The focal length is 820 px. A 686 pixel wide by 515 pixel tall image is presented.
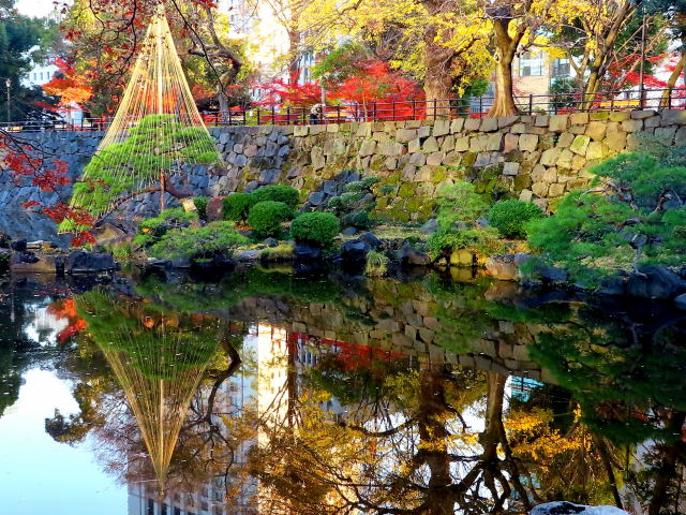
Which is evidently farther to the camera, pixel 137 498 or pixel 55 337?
pixel 55 337

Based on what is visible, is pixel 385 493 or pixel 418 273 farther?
pixel 418 273

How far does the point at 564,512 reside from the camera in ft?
16.1

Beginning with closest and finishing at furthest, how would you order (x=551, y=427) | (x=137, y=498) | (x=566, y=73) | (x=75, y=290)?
1. (x=137, y=498)
2. (x=551, y=427)
3. (x=75, y=290)
4. (x=566, y=73)

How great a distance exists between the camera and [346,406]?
25.6ft

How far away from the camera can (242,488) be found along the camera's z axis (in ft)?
19.7

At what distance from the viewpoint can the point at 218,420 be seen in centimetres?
747

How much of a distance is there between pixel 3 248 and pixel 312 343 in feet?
38.5

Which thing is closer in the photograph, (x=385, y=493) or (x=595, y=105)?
(x=385, y=493)

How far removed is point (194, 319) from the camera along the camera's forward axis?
39.3 ft

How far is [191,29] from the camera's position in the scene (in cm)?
623

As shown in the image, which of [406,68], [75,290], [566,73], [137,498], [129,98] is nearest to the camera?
[137,498]

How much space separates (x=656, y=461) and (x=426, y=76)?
17569 millimetres

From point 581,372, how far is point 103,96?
88.0 ft

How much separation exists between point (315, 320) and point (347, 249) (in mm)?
6460

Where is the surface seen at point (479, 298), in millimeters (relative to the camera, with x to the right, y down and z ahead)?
(2269, 685, 13625)

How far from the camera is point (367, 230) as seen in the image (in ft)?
66.2

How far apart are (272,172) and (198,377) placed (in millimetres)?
15862

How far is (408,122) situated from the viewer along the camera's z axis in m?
21.6

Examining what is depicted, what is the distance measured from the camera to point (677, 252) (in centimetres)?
1268

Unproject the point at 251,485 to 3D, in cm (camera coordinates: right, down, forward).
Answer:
(-68, 169, 608)

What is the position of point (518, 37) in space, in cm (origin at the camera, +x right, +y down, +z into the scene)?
(397, -500, 1861)

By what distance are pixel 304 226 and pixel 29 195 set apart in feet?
55.7
